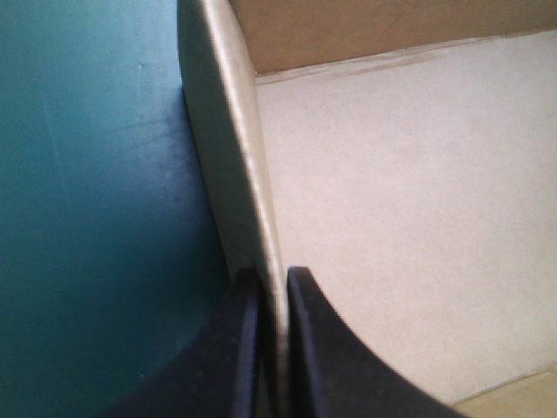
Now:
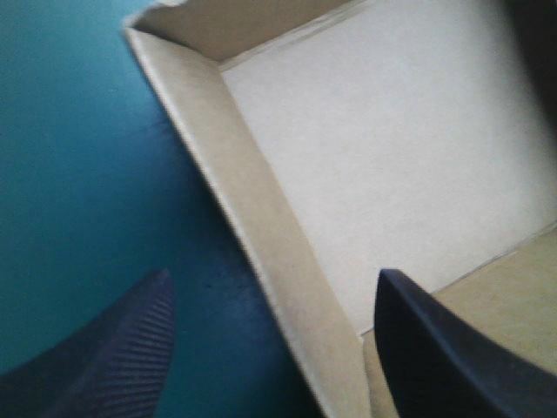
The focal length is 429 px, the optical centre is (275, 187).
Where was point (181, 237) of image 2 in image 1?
[168, 252]
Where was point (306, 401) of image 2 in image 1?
out of view
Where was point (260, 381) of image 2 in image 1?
out of view
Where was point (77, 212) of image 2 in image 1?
[29, 199]
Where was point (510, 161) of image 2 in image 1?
out of view
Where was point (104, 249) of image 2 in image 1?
[58, 255]
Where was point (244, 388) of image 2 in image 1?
out of view
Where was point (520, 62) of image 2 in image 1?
out of view
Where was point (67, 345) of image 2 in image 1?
on the gripper
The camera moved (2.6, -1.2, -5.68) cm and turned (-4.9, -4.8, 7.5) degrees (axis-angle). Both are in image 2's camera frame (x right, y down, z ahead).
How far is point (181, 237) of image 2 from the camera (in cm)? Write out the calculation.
Same point in image 1: (168, 252)
Lens distortion: small
Without the rotation = (168, 252) rotated by (4.9, 4.8, -7.5) degrees = (213, 225)
Shift in x = 213 - 181 = 32 px
Pixels from centre = 213 - 275 = -62 px
Depth = (focal length × move right - pixels from centre × move ahead) / shift = (429 × 2.6 - (-62) × (-5.68)) / 32 = (1115.4 - 352.16) / 32 = 763.24 / 32 = 23.9 cm
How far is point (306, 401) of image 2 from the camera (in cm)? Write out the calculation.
Same point in image 1: out of view, so can't triangulate
Depth by eye ≈ 26.1 cm
